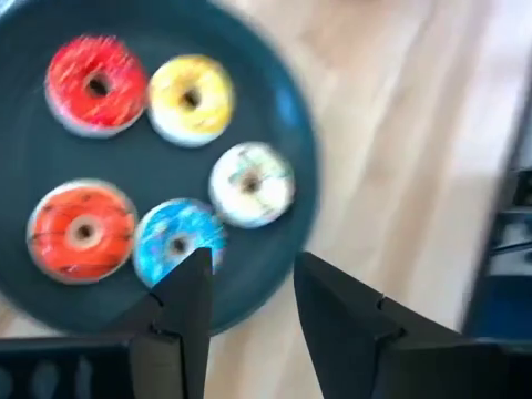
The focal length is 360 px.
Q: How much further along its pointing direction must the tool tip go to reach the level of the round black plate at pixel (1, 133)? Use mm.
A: 88
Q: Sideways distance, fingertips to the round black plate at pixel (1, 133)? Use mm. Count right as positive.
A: -126
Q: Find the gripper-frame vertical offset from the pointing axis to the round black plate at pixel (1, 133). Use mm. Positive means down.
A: -26
